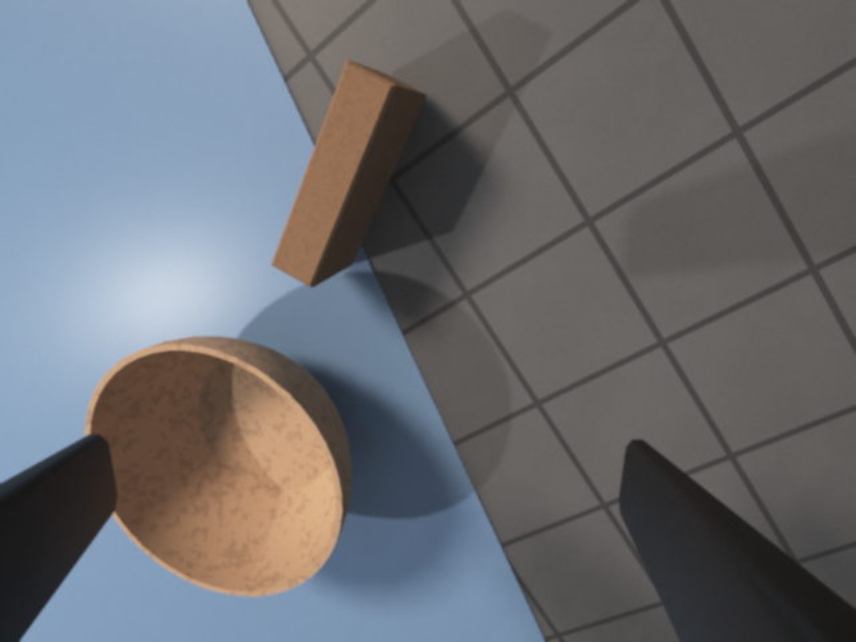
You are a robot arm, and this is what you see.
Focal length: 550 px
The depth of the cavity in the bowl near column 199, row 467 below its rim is 0.035m.
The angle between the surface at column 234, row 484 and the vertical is 39 deg.
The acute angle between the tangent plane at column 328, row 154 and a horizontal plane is 0 deg.
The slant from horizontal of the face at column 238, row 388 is 0 deg.
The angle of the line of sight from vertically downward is 23 deg.
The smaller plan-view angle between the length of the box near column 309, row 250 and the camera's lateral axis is 64 deg.
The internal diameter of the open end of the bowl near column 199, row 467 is 0.087m.
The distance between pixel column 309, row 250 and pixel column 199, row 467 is 0.113m.
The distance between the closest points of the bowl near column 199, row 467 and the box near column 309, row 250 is 0.027m.
